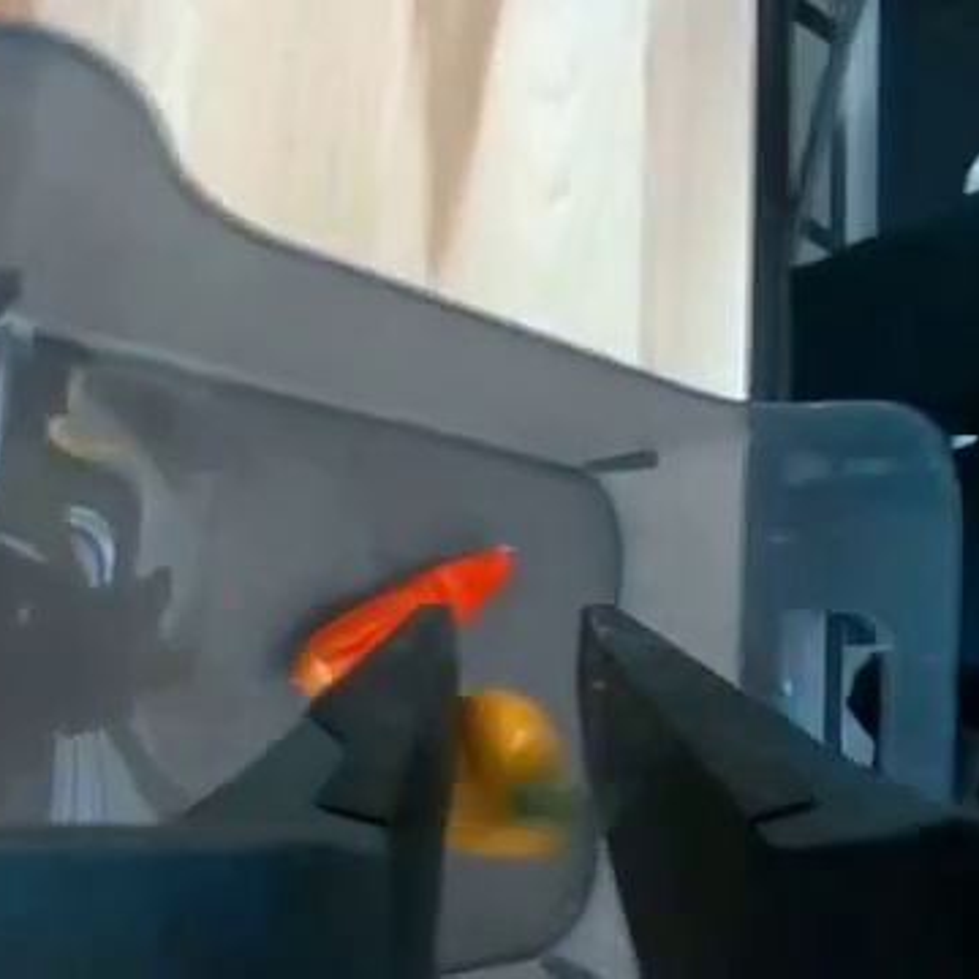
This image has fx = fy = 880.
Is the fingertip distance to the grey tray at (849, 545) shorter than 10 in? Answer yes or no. Yes.
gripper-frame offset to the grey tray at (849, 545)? Right by 3.1 in, down by 0.8 in, forward by 3.2 in.
